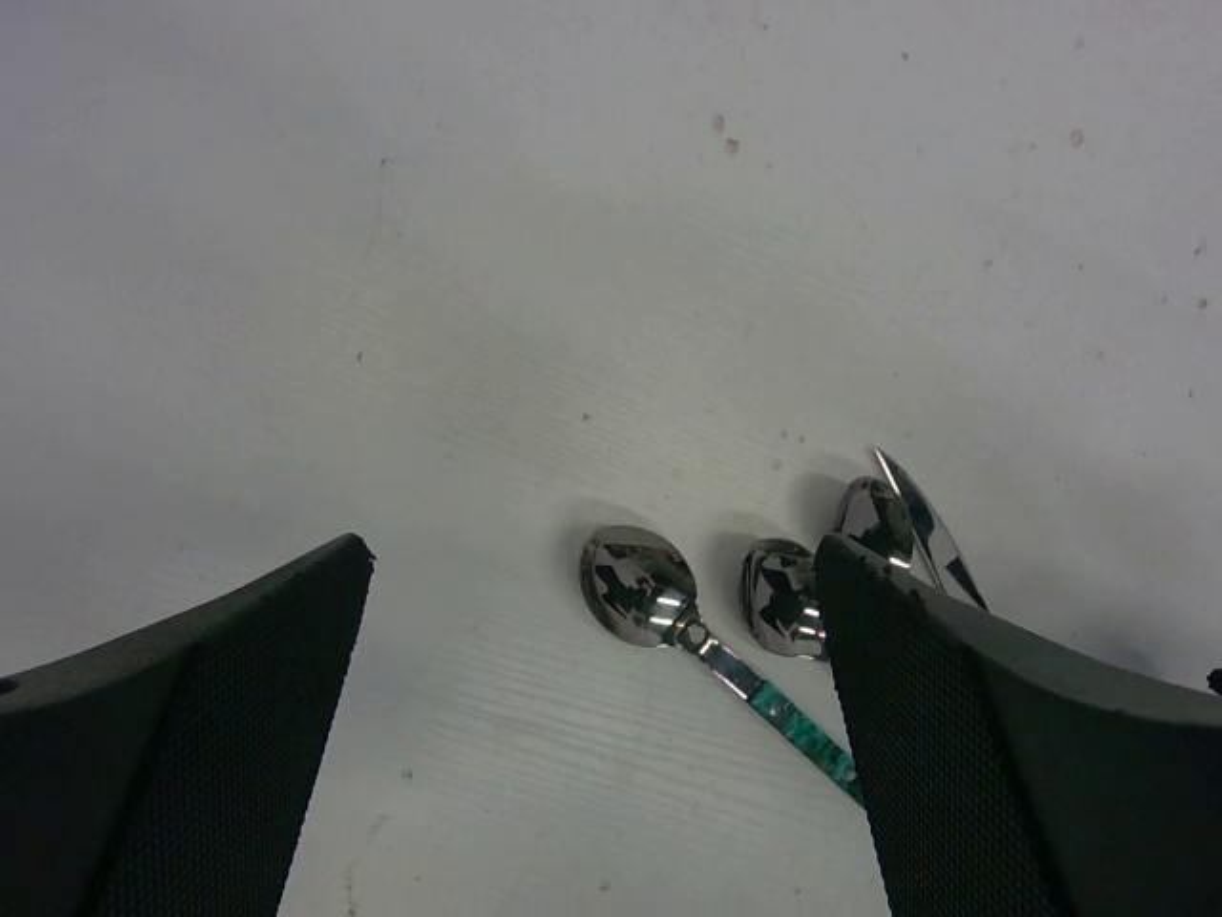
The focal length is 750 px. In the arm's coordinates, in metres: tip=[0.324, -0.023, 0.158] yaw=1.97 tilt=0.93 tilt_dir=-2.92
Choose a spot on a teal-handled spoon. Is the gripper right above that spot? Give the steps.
Teal-handled spoon: at (638, 581)
Going straight down, the gripper lands at: (511, 553)
Error right in the image ≈ 0.044 m
Error up in the image ≈ -0.010 m
Image right, in the arm's axes = (cos(yaw), sin(yaw)) = (cos(1.97), sin(1.97)) = (-0.389, 0.921)
Image up, in the arm's axes = (-sin(yaw), cos(yaw)) = (-0.921, -0.389)
Move = error right × image right + error up × image up = 0.044 × (-0.389, 0.921) + (-0.010) × (-0.921, -0.389) = (-0.008, 0.044) m
New position = tip + move = (0.324, -0.023) + (-0.008, 0.044) = (0.316, 0.021) m
Distance to move = √((-0.008)² + 0.044²) = 0.045 m
Lined up (within 0.02 m)? 0.045 ≥ 0.02, so no
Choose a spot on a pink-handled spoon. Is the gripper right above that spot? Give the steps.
Pink-handled spoon: at (779, 591)
Going straight down, the gripper lands at: (511, 553)
Error right in the image ≈ 0.101 m
Error up in the image ≈ -0.015 m
Image right, in the arm's axes = (cos(yaw), sin(yaw)) = (cos(1.97), sin(1.97)) = (-0.389, 0.921)
Image up, in the arm's axes = (-sin(yaw), cos(yaw)) = (-0.921, -0.389)
Move = error right × image right + error up × image up = 0.101 × (-0.389, 0.921) + (-0.015) × (-0.921, -0.389) = (-0.025, 0.099) m
New position = tip + move = (0.324, -0.023) + (-0.025, 0.099) = (0.299, 0.076) m
Distance to move = √((-0.025)² + 0.099²) = 0.102 m
Lined up (within 0.02 m)? 0.102 ≥ 0.02, so no
